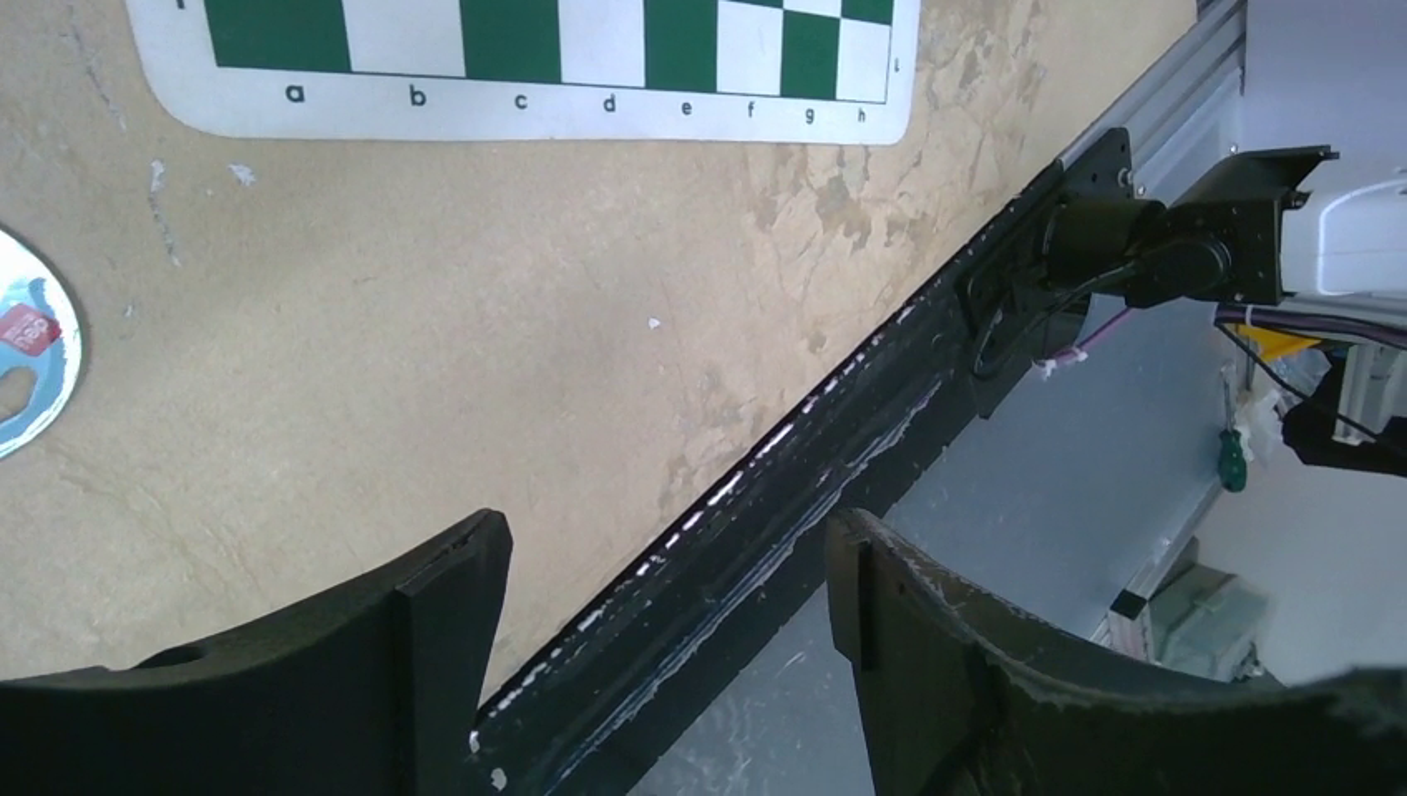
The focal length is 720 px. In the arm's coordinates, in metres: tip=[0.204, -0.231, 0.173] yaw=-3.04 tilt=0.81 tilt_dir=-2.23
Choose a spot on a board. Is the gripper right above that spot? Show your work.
Board: pixel (412, 70)
Going straight down, the gripper lands at: (440, 371)
Offset right in the image ~ -0.001 m
Offset up in the image ~ 0.107 m
Image right, in the arm's axes = (cos(yaw), sin(yaw)) = (cos(-3.04), sin(-3.04)) = (-0.995, -0.101)
Image up, in the arm's axes = (-sin(yaw), cos(yaw)) = (0.101, -0.995)
Move = offset right * image right + offset up * image up = -0.001 * (-0.995, -0.101) + 0.107 * (0.101, -0.995) = (0.012, -0.106) m
New position = tip + move = (0.204, -0.231) + (0.012, -0.106) = (0.216, -0.337) m
Length of the move = sqrt(0.012**2 + (-0.106)**2) = 0.107 m
Lined up (within 0.02 m)? 0.107 >= 0.02, so no
